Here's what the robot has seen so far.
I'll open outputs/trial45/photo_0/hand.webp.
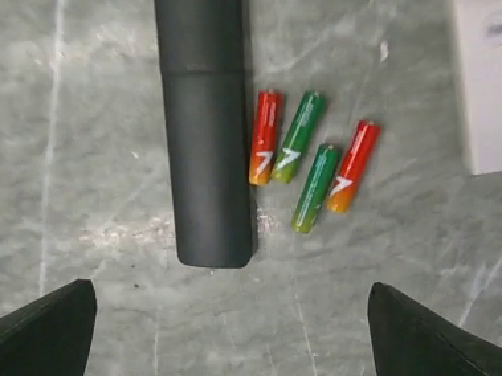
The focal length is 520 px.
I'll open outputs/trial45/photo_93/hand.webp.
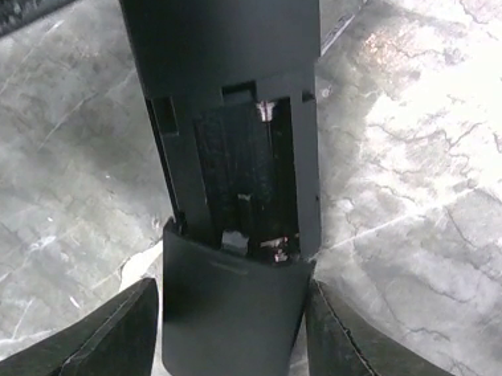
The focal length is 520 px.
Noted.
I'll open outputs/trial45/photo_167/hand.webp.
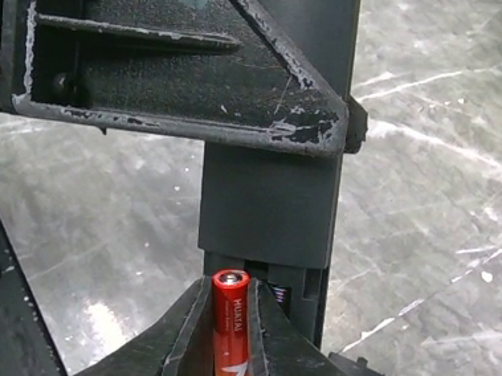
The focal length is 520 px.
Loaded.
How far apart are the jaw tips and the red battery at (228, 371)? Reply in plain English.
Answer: Right now, the red battery at (228, 371) is 0.022 meters from the gripper tips.
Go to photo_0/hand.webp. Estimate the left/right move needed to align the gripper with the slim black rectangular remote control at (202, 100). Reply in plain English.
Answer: To line the gripper up with the slim black rectangular remote control at (202, 100), it needs to move 0.016 meters left.
